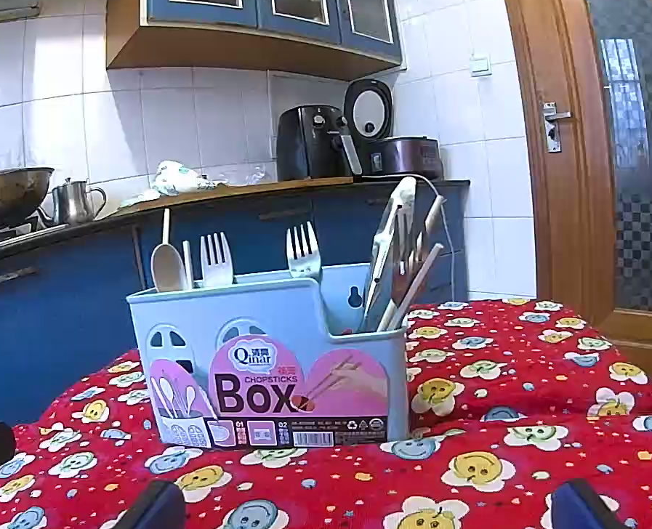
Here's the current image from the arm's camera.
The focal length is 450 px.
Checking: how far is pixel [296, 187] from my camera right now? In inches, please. roughly 41.7 in
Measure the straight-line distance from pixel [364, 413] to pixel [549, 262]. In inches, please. roughly 54.6 in
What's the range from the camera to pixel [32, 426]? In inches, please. roughly 13.5 in
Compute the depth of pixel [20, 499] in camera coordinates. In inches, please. roughly 8.8 in
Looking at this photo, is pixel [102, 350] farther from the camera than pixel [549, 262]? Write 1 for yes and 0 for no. 0
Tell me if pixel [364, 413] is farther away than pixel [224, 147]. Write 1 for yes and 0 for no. 0
